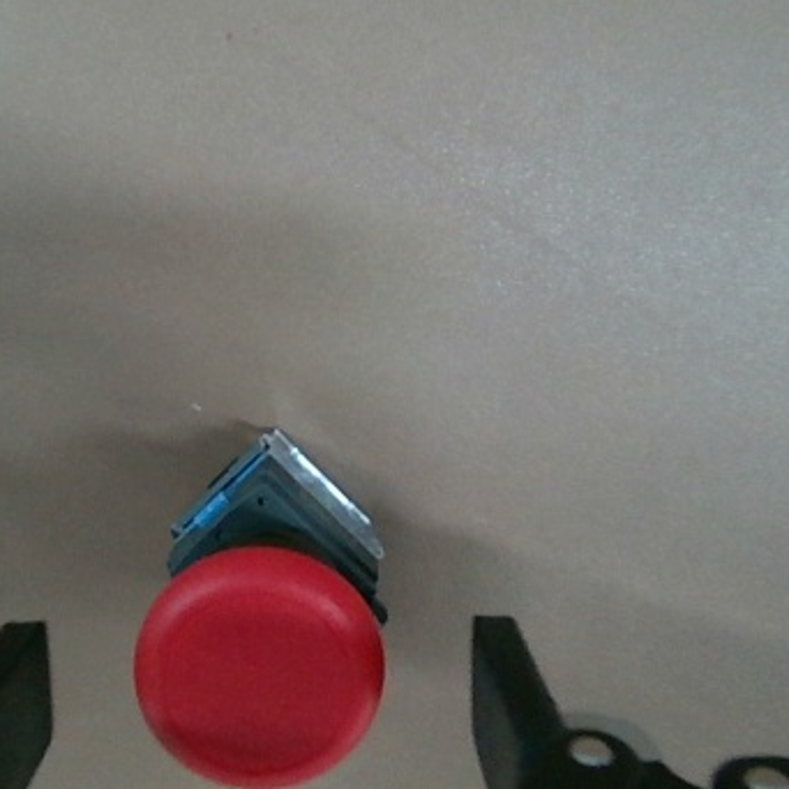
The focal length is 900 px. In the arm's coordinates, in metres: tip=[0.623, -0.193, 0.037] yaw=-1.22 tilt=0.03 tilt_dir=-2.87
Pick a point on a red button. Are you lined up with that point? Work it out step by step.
Red button: pixel (264, 679)
Spot straight below the gripper: (262, 654)
Gap right in the picture ≈ 0.002 m
Gap up in the picture ≈ 0.010 m, after correcting for the viewing angle (in raw pixels, the point is below the landing spot)
Picture right, in the arm's axes = (cos(yaw), sin(yaw)) = (cos(-1.22), sin(-1.22)) = (0.344, -0.939)
Picture up, in the arm's axes = (-sin(yaw), cos(yaw)) = (0.939, 0.344)
Move = gap right * picture right + gap up * picture up = 0.002 * (0.344, -0.939) + 0.010 * (0.939, 0.344) = (0.010, 0.002) m
New position = tip + move = (0.623, -0.193) + (0.010, 0.002) = (0.633, -0.191) m
Distance to move = sqrt(0.010^2 + 0.002^2) = 0.010 m
Lined up (within 0.02 m)? 0.010 < 0.02, so yes
